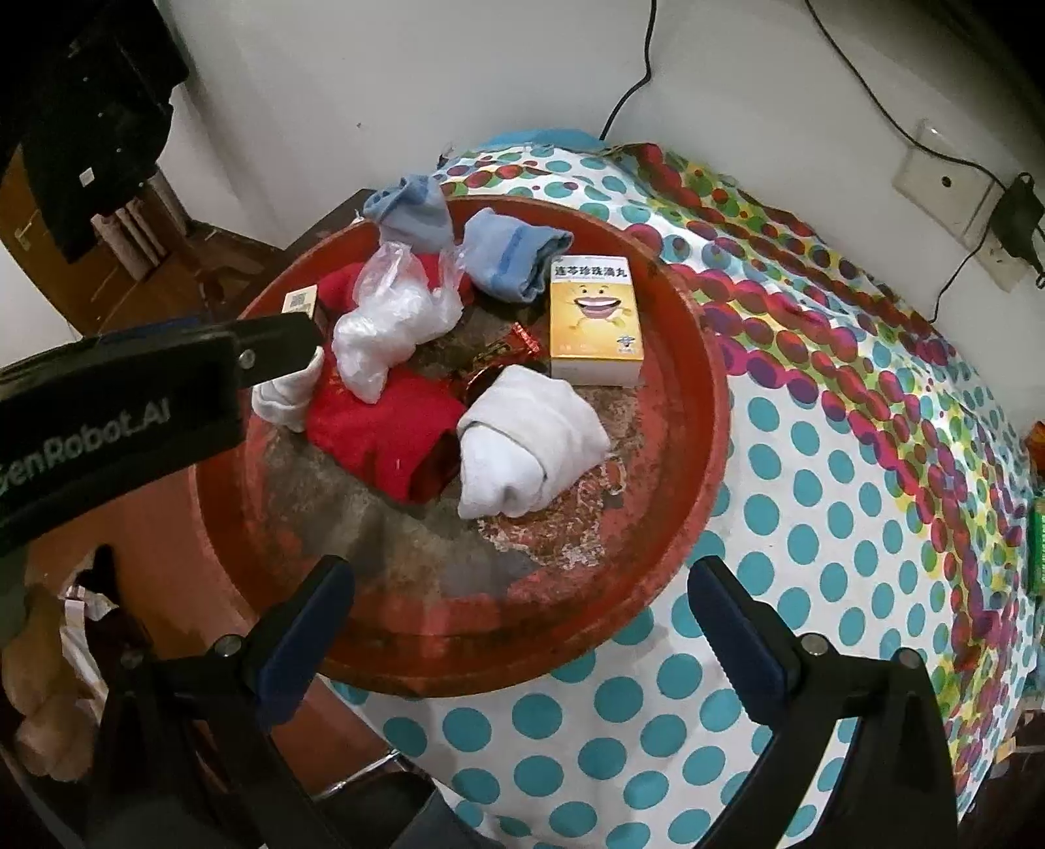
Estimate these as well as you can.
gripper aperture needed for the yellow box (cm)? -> 5.0
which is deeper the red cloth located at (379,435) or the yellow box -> yellow box
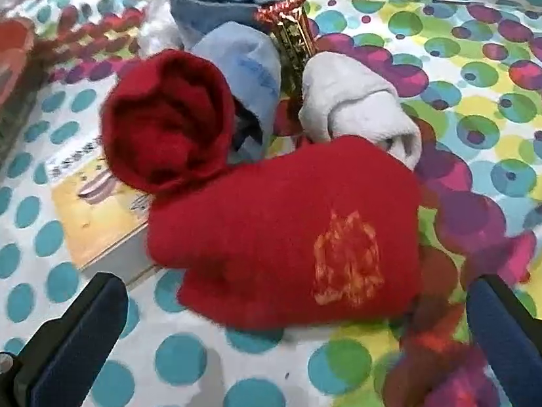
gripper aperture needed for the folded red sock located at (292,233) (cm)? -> 6.2
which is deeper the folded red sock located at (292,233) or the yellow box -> yellow box
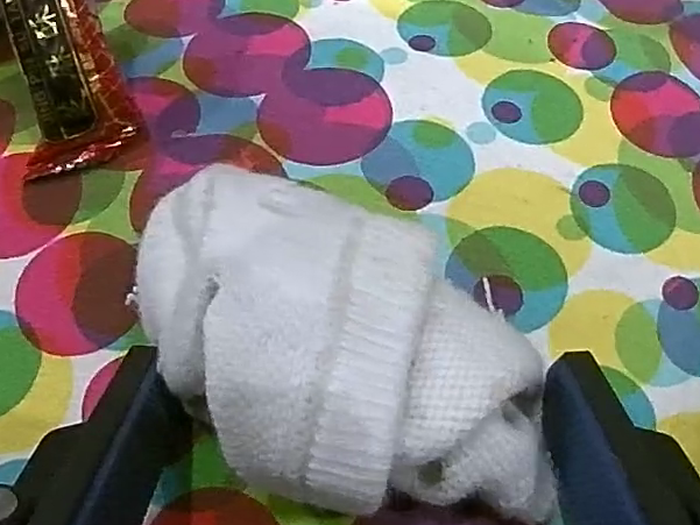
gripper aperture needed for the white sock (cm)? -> 4.4
